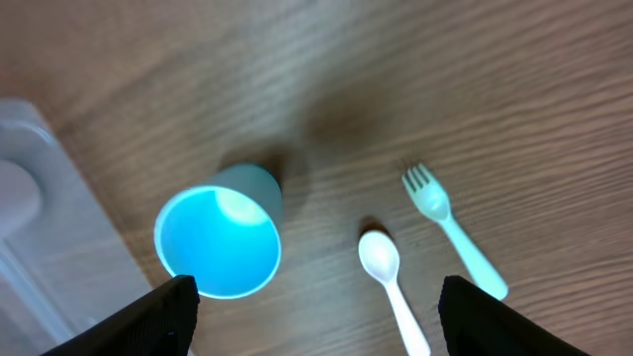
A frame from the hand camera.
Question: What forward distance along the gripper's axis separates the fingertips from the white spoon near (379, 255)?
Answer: 148 mm

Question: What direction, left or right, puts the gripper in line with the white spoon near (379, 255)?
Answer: right

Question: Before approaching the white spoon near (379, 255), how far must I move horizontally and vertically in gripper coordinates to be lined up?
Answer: right by 55 mm, then down by 102 mm

